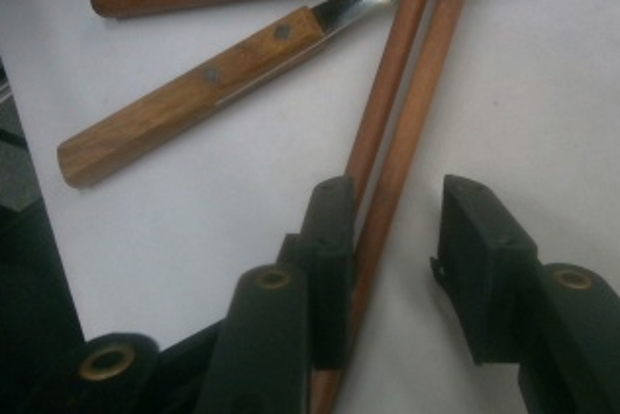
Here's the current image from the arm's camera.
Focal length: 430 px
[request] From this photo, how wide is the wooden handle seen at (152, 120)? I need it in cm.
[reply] 1.5cm
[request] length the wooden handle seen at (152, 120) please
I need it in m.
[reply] About 0.095m.
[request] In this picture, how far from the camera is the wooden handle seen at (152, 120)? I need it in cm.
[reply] Around 13.5cm.
